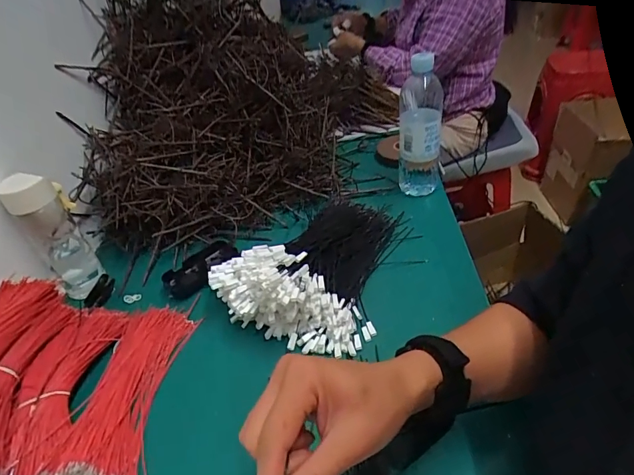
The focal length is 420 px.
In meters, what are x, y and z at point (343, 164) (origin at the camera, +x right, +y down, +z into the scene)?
(0.053, -0.144, 0.831)

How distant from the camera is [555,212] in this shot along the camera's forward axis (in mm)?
1935

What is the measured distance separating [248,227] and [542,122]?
5.915ft

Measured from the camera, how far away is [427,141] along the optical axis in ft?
2.168

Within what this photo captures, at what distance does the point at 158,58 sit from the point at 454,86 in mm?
797

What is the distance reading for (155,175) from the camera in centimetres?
64.2

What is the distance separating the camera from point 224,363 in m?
0.504

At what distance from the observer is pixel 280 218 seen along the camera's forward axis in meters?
0.716

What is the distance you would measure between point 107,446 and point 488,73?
4.233 ft

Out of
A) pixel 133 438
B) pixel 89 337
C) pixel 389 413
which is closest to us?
pixel 389 413

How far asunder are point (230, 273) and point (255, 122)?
340mm

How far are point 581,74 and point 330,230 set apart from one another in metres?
1.909

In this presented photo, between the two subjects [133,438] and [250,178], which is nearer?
[133,438]

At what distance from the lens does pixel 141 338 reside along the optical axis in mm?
535

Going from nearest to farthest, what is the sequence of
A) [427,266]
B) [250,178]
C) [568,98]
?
[427,266] → [250,178] → [568,98]

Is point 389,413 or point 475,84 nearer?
point 389,413

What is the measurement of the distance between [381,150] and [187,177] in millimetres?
400

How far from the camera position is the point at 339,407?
24.9 cm

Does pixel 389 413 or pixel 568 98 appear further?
pixel 568 98

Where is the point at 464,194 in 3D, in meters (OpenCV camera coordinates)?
(0.482, -0.140, 1.373)

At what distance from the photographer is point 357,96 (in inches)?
39.57

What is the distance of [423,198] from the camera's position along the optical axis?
72.1cm

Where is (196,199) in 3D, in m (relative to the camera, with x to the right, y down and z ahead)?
(-0.191, -0.060, 0.662)
